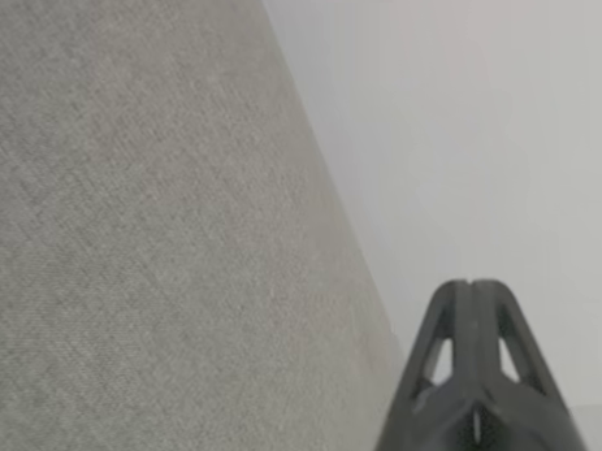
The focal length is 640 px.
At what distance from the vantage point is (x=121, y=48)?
0.252 m

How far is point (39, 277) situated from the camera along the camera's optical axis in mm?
205

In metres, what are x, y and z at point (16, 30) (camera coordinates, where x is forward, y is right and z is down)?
(0.211, -0.082, -0.058)

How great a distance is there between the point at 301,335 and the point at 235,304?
0.060 metres

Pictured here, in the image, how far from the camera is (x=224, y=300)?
281 mm

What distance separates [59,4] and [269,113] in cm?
14.1

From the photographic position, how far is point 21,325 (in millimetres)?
198

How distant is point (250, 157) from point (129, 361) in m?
0.126

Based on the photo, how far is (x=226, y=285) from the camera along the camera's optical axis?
284 millimetres

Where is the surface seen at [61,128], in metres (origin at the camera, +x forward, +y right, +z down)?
(0.221, -0.072, -0.031)

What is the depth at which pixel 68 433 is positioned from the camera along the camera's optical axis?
20.5cm

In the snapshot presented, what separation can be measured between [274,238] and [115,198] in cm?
11.0

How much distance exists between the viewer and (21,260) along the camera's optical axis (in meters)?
0.201

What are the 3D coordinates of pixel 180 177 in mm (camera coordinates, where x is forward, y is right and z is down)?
(270, -46, -19)

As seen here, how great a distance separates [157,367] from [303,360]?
4.25 inches

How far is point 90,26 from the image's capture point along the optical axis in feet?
0.785

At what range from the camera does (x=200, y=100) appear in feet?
0.966
